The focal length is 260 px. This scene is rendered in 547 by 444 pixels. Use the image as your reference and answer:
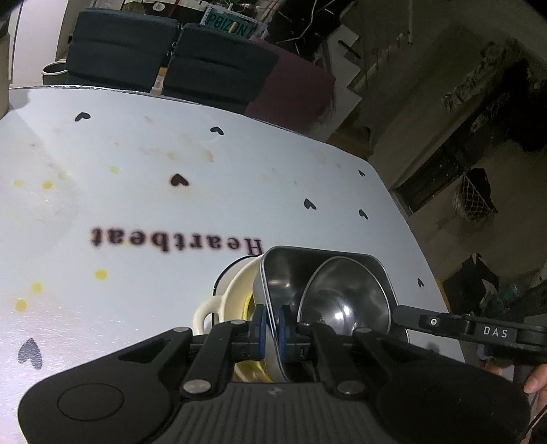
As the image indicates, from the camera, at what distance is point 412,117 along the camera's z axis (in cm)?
244.7

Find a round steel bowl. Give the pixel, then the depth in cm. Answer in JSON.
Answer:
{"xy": [345, 299], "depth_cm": 20.3}

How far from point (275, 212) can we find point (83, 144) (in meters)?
0.323

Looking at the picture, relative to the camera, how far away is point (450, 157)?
2152 millimetres

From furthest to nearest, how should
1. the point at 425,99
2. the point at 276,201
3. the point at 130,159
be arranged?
the point at 425,99 > the point at 276,201 > the point at 130,159

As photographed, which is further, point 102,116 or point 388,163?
point 388,163

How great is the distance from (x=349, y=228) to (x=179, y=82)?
769mm

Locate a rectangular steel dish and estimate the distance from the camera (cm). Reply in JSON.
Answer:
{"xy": [292, 270], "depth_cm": 18.7}

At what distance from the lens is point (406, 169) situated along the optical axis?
99.32 inches

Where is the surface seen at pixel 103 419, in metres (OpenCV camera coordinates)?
(-0.039, 0.043, 0.036)

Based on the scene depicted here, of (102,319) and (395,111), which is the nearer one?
(102,319)

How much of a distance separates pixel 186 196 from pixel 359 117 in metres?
2.991

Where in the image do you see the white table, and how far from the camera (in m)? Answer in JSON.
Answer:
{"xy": [135, 204], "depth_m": 0.292}

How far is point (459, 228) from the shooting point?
1.882 meters

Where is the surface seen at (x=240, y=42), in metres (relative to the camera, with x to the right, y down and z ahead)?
(-0.113, -0.636, 0.755)

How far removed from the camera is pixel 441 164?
2.253 meters

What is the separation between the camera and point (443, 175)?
88.11 inches

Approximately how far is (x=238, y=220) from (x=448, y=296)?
1980 mm

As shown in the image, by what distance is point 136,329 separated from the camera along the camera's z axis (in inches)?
8.21

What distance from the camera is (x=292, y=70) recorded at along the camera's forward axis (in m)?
1.681
